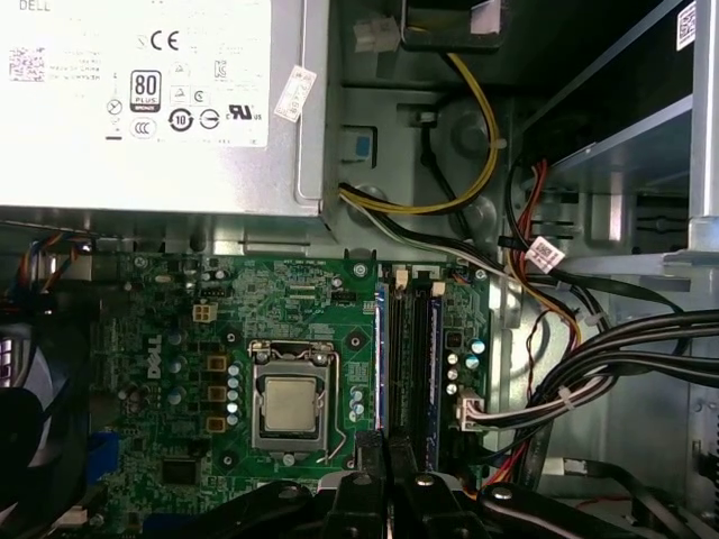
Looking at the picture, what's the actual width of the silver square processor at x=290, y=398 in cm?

3.0

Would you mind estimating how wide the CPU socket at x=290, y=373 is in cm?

4.3

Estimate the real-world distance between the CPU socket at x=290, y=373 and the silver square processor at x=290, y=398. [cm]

1.4

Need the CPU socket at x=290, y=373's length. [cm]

6.6

